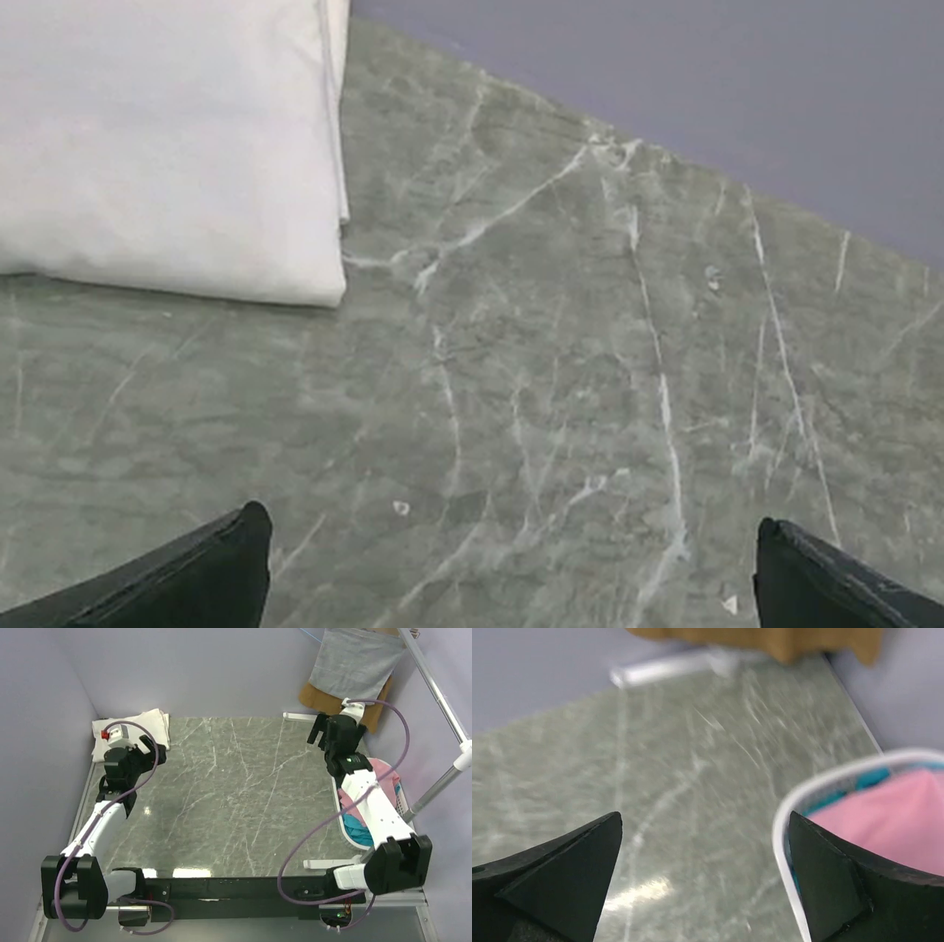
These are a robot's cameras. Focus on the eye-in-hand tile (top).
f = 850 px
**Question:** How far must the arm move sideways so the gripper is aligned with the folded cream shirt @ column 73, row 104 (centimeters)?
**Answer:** left: 18.4

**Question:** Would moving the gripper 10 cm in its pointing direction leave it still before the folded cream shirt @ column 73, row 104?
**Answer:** yes

